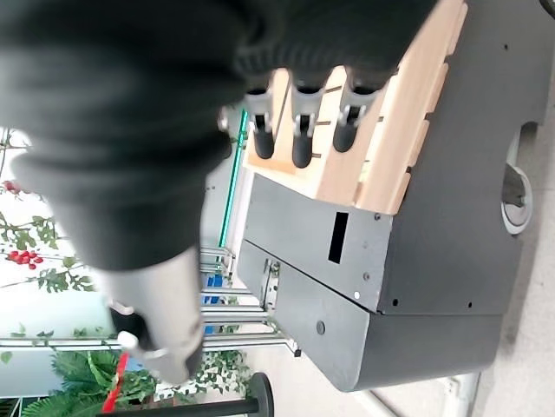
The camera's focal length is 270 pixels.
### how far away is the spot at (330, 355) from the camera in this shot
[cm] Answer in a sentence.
The distance between the lens and the spot at (330, 355) is 47.6 cm.

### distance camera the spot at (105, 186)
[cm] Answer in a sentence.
The distance between the lens and the spot at (105, 186) is 6.2 cm.

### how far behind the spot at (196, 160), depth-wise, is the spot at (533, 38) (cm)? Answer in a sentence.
Behind the spot at (196, 160), at a greater camera distance, sits the spot at (533, 38), by 44.1 cm.

